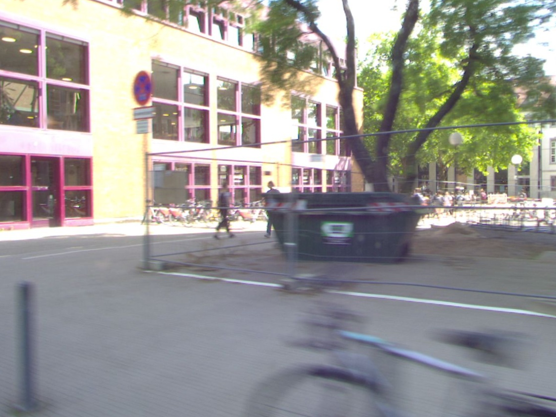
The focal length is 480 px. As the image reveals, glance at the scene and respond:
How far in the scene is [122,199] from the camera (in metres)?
22.6

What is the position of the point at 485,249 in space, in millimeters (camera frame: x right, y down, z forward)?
(6077, 1163, 13552)

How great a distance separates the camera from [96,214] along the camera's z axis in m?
21.7

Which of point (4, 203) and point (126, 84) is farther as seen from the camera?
point (4, 203)

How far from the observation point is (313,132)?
3496cm

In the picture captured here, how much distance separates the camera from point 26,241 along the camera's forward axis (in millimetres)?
15064

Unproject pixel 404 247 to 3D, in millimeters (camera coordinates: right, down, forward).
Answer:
(2281, 673, 8473)

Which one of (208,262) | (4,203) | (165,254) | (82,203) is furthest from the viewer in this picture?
(4,203)

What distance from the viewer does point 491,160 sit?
45895 mm

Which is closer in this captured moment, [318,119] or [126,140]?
[126,140]

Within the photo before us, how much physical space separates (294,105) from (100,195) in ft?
32.3

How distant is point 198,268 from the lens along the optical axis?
873 centimetres

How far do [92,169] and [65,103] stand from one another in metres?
25.1

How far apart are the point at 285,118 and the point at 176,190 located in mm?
22727

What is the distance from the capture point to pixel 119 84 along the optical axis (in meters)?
22.3

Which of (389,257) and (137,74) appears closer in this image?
(389,257)

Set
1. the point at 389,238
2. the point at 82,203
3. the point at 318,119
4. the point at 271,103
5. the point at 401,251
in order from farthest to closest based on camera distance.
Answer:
the point at 318,119
the point at 82,203
the point at 271,103
the point at 401,251
the point at 389,238

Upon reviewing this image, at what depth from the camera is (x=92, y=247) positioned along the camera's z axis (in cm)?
1277

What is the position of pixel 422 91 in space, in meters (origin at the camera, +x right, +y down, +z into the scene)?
(6.19, -4.86, 20.06)

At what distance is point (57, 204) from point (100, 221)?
1.83 m

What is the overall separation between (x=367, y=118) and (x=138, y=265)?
1466 inches

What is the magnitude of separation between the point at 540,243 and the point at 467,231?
2.79m

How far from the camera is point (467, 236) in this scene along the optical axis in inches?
658
